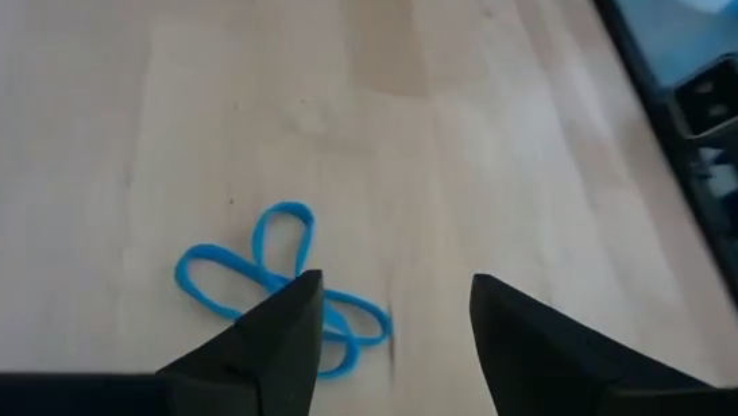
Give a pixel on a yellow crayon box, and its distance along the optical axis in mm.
This photo doesn't show any yellow crayon box.
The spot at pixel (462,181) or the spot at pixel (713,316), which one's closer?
the spot at pixel (462,181)
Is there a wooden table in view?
yes
